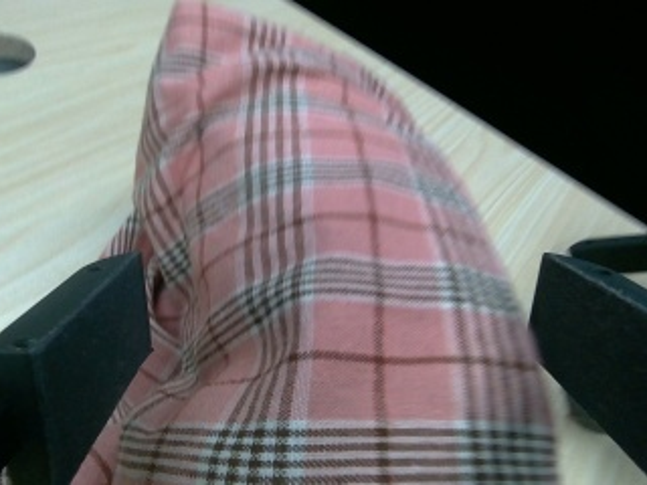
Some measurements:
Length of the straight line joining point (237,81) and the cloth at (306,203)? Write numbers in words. five centimetres
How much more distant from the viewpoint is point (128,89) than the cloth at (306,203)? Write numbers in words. eighteen centimetres
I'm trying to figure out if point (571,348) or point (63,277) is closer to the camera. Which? point (571,348)
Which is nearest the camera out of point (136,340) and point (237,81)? point (136,340)
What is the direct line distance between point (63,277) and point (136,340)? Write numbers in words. thirteen centimetres
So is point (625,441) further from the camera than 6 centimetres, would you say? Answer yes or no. yes
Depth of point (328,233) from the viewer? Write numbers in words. nine centimetres
